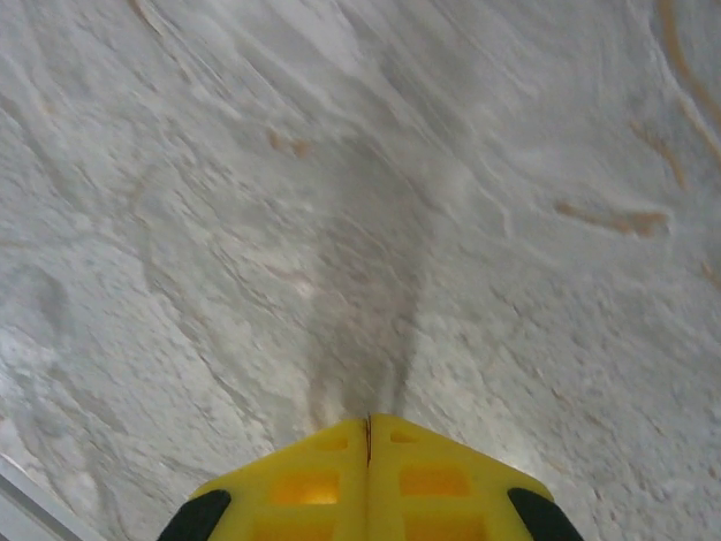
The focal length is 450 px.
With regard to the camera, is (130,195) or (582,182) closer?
(582,182)

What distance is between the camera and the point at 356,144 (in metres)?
0.11

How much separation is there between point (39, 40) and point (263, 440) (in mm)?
138

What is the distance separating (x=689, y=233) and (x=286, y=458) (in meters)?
0.10

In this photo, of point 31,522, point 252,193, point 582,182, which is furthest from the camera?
point 31,522

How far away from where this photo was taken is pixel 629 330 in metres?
0.11

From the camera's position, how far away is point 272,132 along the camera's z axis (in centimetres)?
11.9

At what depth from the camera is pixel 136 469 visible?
0.527 ft

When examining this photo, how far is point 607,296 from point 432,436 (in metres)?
0.06

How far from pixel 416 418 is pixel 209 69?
11.1cm

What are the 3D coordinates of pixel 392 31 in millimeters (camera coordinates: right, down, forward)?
(7, -57, 106)

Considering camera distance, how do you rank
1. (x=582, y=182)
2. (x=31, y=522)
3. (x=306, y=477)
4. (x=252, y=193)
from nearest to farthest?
(x=306, y=477)
(x=582, y=182)
(x=252, y=193)
(x=31, y=522)

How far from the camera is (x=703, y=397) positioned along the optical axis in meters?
0.10

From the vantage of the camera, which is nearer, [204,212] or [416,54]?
[416,54]

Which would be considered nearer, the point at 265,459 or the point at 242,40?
the point at 265,459

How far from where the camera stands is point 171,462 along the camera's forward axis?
0.15 metres

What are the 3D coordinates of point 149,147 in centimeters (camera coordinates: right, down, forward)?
(-6.1, -3.6, 13.0)

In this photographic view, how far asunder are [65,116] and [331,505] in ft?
0.46

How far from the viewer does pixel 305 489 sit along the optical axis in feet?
0.24

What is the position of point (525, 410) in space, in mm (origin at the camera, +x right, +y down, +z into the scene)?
(43, 37, 117)

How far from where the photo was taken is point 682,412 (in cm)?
10.7

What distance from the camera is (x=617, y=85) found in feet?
0.31

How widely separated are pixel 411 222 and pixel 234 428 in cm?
8.8
